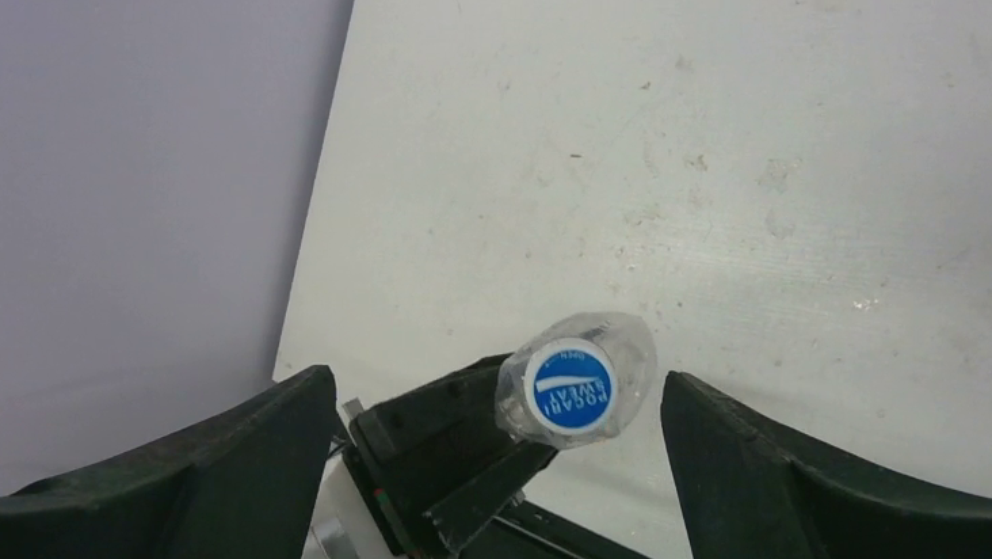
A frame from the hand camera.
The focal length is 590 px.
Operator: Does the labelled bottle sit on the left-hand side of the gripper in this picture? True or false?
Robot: False
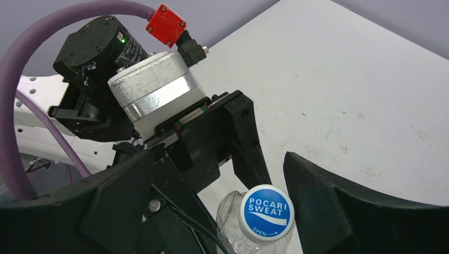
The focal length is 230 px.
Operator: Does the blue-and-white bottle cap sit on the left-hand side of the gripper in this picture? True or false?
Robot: False
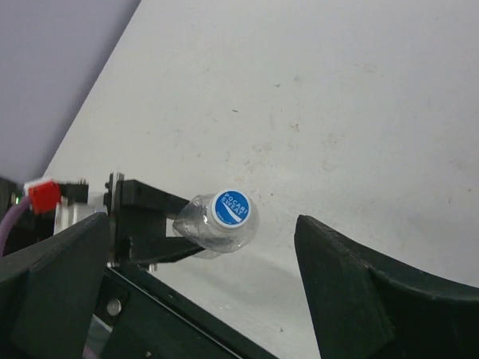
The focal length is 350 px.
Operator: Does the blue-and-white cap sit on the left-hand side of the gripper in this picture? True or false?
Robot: False
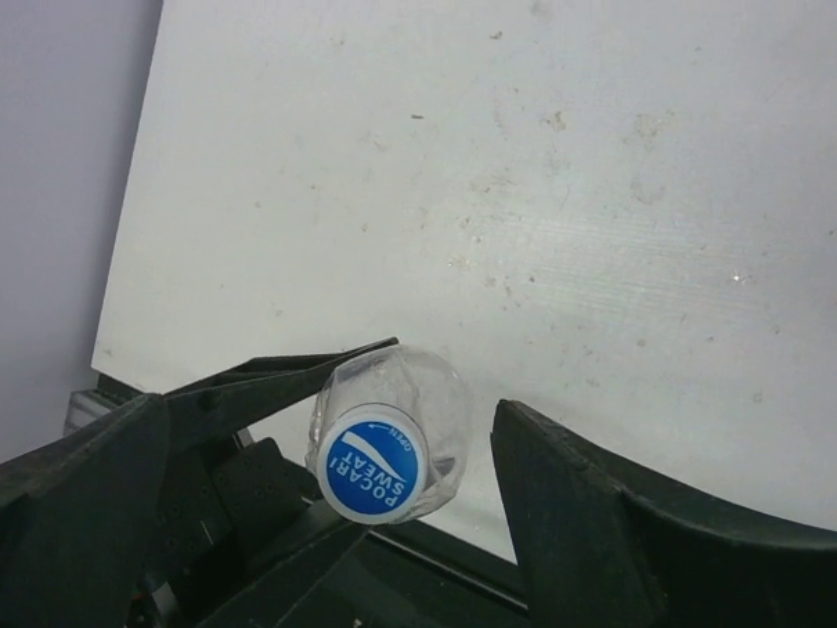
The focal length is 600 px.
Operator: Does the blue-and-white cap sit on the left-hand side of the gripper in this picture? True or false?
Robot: False
